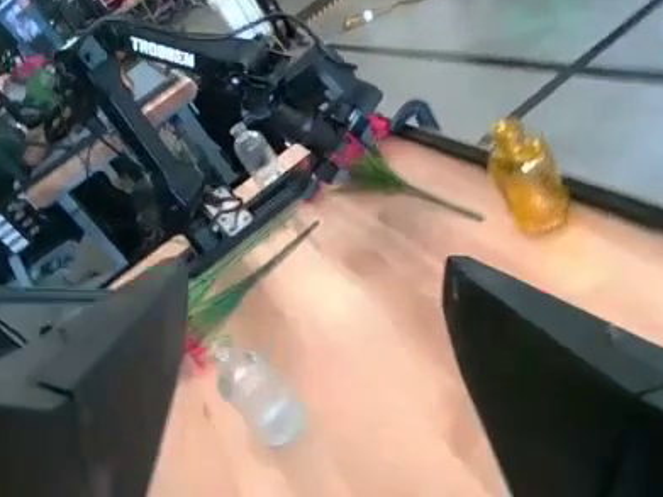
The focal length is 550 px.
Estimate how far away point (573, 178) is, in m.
0.62
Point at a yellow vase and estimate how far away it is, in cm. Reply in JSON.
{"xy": [524, 172], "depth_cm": 57.4}
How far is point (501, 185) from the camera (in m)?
0.61
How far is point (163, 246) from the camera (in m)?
1.10
